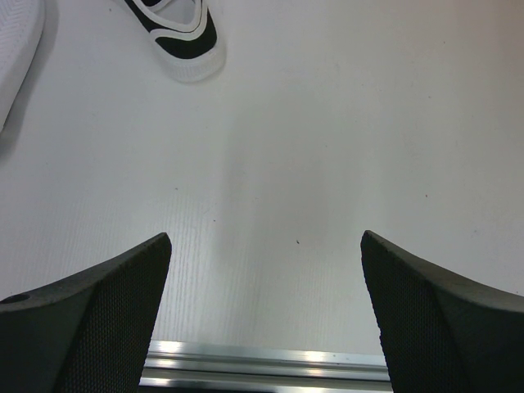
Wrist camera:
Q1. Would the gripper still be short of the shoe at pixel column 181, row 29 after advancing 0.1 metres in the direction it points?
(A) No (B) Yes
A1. (B) Yes

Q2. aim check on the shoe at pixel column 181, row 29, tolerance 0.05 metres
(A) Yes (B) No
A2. (B) No

